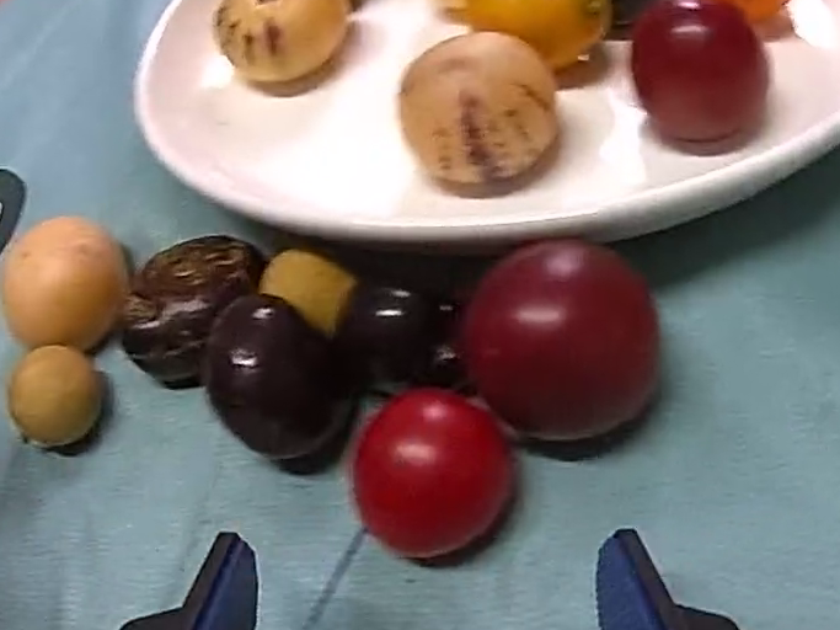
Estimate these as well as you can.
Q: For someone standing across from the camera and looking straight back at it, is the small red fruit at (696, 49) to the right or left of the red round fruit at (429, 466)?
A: Left.
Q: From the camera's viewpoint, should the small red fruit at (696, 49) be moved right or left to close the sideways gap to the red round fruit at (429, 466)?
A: Left.
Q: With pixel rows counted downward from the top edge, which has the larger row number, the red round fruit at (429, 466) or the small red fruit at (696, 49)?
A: The red round fruit.
